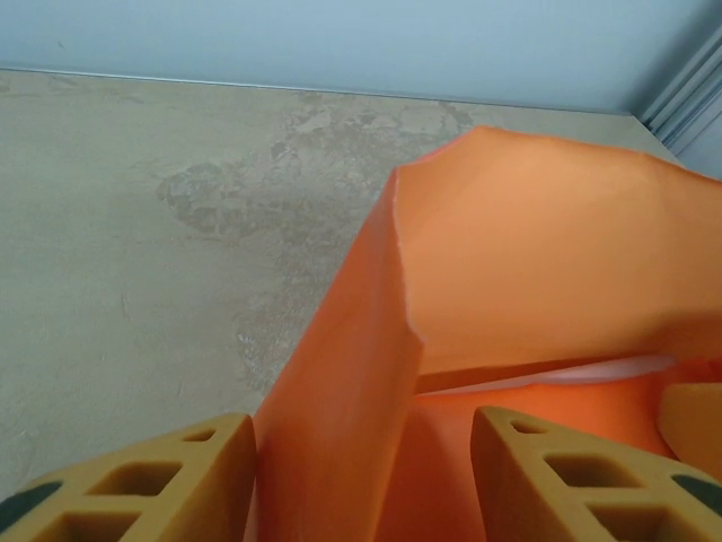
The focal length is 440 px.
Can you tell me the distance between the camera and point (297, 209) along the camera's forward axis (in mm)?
353

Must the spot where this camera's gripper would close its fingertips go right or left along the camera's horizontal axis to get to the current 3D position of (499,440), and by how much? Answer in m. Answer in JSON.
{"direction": "right", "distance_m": 0.024}

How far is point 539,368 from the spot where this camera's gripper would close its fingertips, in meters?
0.07

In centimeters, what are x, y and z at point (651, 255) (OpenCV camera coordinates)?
(7.8, -0.3, 11.5)

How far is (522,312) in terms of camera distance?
0.391ft

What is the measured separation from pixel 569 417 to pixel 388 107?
1.366 feet

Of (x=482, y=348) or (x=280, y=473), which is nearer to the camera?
(x=280, y=473)

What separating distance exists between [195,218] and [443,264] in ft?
0.85

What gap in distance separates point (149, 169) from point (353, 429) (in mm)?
327

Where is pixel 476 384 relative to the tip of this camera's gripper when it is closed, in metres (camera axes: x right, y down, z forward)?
(0.036, 0.001, 0.040)

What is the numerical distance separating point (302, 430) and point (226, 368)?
0.19 meters

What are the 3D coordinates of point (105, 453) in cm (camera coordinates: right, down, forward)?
(-12.5, 9.2, 21.6)

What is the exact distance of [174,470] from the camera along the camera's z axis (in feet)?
0.23

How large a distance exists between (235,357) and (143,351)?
0.05m

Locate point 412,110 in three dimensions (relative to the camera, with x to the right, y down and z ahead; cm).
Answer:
(6.3, -17.7, 49.3)

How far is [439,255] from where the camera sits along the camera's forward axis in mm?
103

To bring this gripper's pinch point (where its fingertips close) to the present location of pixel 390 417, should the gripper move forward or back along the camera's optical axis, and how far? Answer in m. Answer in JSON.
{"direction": "back", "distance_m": 0.029}

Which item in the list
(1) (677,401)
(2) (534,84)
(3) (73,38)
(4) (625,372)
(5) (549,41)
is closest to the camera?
(1) (677,401)

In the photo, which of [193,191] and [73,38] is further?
[73,38]

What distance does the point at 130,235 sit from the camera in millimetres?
297

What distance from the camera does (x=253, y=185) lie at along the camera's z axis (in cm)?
35.6

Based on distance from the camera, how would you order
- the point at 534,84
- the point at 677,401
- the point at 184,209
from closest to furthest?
the point at 677,401
the point at 184,209
the point at 534,84

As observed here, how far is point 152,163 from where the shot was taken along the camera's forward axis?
342 millimetres

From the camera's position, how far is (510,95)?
0.65 metres

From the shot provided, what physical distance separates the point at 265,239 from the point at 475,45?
0.42 m

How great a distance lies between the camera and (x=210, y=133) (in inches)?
15.02

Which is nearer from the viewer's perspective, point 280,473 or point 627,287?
point 280,473
